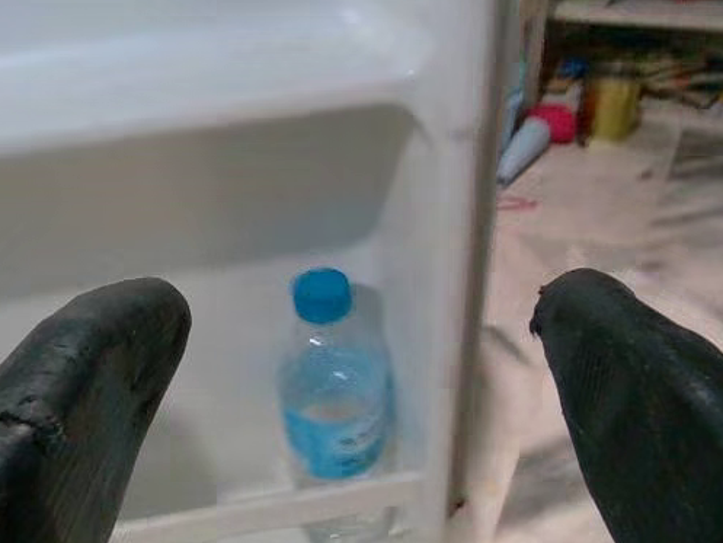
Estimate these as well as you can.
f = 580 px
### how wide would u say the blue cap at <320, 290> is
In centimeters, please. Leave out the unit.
3

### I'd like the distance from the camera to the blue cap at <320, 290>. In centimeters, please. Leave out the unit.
29

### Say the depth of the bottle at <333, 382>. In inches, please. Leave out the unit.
12

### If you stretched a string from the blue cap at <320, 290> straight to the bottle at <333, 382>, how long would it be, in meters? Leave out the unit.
0.06

